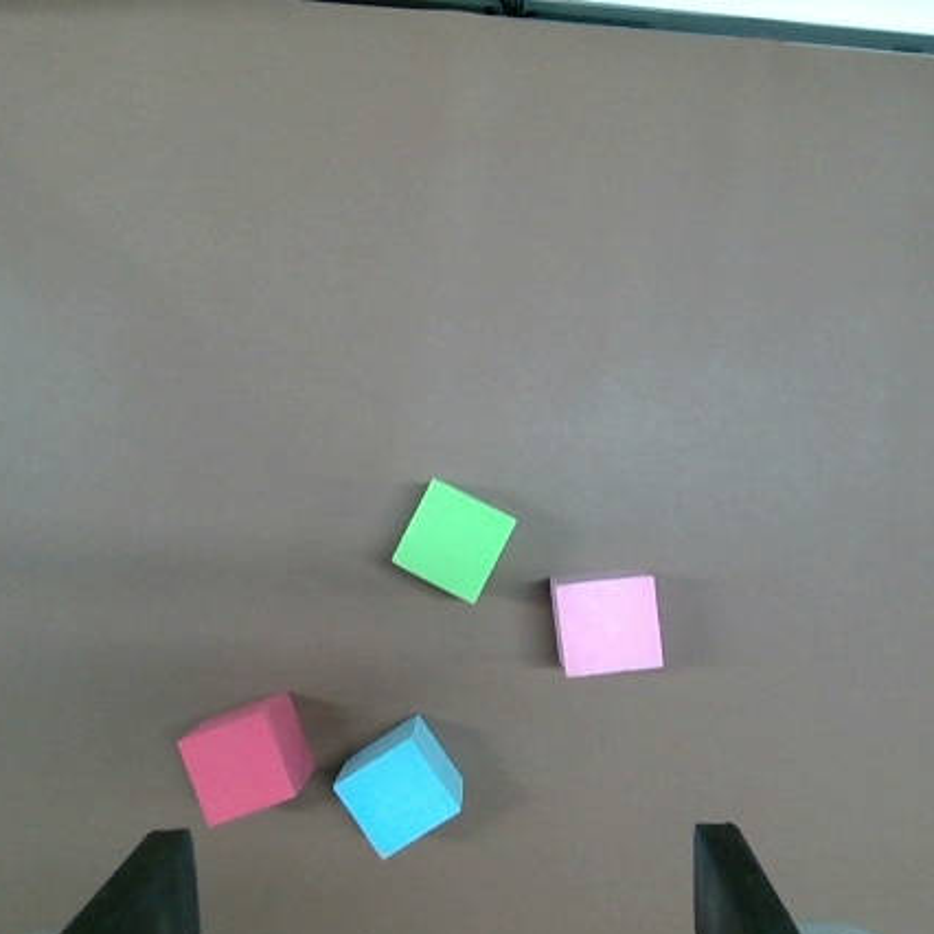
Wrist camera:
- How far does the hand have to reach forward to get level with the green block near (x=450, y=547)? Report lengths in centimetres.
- 37.4 cm
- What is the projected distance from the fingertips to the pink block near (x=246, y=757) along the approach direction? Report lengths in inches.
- 14.4 in
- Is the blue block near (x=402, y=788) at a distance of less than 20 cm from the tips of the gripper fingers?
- Nope
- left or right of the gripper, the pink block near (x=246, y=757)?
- Left
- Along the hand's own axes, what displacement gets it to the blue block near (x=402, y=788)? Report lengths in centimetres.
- Left 5.0 cm, then down 14.8 cm, then forward 36.2 cm
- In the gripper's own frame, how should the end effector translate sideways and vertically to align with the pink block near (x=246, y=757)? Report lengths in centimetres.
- Left 14.9 cm, then down 12.9 cm
